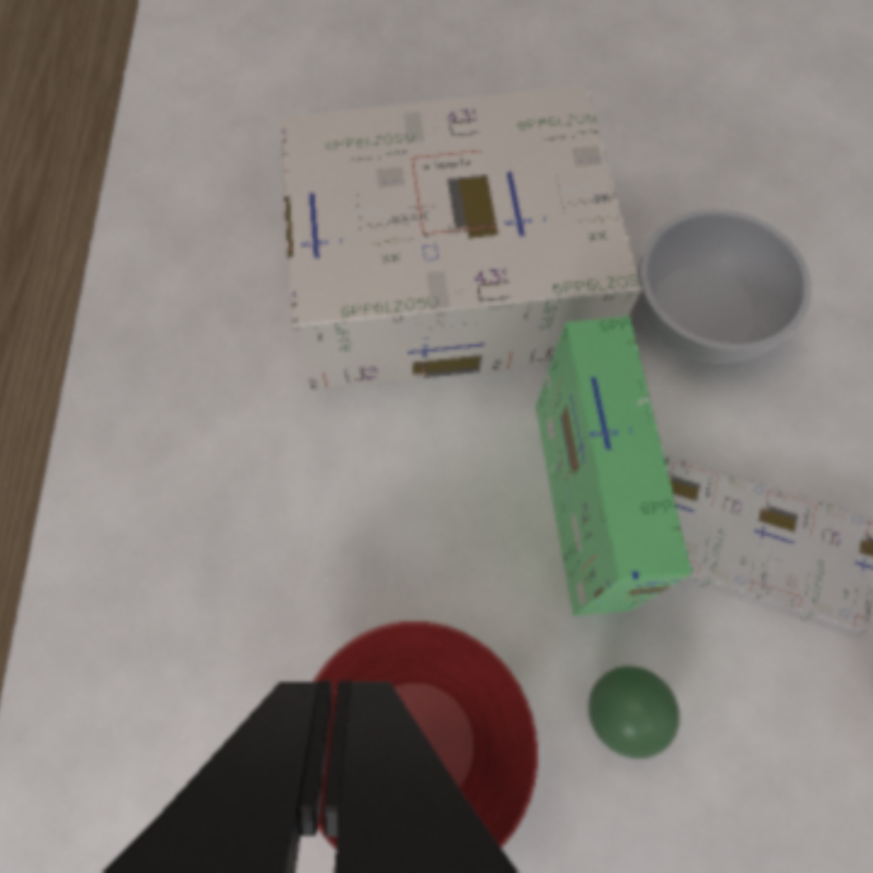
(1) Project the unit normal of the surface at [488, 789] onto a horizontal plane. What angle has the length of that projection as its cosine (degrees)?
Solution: 24°
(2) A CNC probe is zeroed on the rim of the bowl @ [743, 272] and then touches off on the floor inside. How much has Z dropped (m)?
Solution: 0.04 m
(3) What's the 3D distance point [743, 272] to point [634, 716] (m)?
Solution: 0.28 m
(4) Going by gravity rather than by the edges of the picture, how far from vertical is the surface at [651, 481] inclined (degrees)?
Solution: 90°
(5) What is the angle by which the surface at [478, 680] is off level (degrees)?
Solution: 67°
